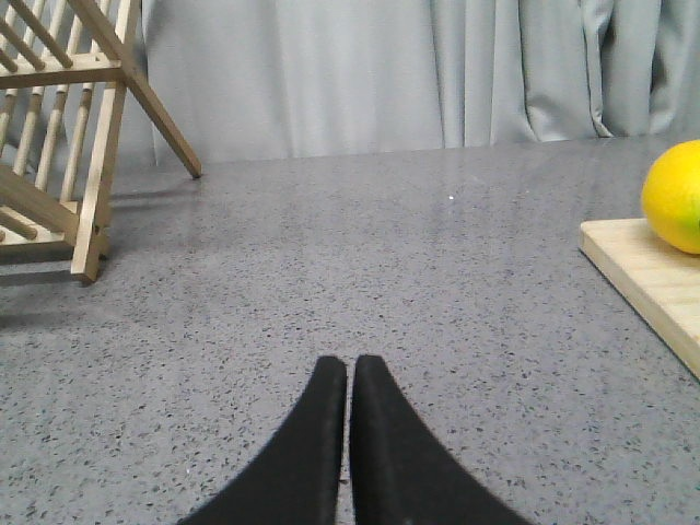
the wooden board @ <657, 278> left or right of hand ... right
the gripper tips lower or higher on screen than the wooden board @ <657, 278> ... lower
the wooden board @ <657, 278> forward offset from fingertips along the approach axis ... 174 millimetres
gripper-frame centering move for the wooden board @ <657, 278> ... 172 millimetres right, 53 millimetres down
